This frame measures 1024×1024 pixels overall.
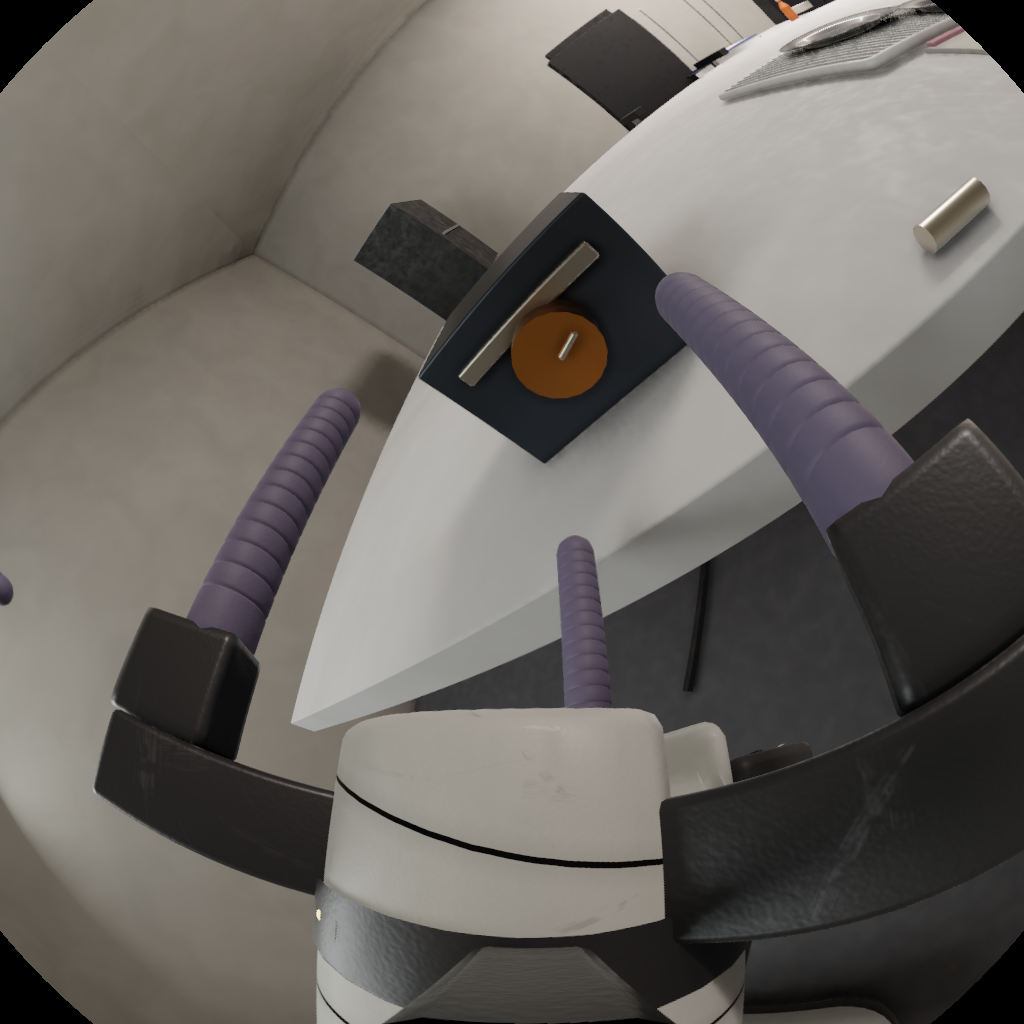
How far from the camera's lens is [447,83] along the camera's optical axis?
1752mm

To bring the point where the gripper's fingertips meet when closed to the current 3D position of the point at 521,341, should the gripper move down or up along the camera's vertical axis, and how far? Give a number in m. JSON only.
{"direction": "up", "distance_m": 0.058}

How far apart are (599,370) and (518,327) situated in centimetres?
5.0

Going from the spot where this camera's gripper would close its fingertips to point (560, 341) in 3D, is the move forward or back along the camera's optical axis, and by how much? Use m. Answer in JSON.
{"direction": "forward", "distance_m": 0.057}

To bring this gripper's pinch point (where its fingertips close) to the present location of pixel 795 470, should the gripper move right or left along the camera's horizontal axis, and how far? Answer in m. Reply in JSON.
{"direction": "right", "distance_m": 0.033}

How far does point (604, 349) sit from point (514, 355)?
4.8 cm

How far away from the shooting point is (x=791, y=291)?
0.157 meters

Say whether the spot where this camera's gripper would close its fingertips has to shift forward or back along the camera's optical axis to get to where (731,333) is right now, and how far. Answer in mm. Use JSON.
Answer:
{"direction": "back", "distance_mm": 76}

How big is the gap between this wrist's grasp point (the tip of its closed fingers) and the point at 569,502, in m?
0.109

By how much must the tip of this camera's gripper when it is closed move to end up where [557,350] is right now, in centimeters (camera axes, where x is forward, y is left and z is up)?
(6.1, -1.8, 5.4)

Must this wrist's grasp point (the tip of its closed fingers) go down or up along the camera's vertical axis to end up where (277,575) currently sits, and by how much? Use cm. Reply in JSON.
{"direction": "down", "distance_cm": 4.5}

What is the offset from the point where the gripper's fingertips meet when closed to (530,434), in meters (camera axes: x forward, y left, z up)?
(0.130, -0.007, 0.022)

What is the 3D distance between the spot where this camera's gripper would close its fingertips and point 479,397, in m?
0.121

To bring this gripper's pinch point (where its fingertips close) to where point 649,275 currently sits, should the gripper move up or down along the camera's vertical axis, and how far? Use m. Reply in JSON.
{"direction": "up", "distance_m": 0.100}

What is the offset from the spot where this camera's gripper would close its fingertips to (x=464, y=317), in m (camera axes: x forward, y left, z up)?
(0.073, 0.033, 0.081)

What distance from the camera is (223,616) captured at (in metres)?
0.062

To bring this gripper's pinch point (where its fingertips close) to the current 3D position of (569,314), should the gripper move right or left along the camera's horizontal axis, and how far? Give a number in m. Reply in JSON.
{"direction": "right", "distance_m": 0.023}

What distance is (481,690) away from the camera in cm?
143.4

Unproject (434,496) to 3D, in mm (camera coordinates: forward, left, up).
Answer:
(471, 93, 19)

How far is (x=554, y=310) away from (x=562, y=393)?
49mm
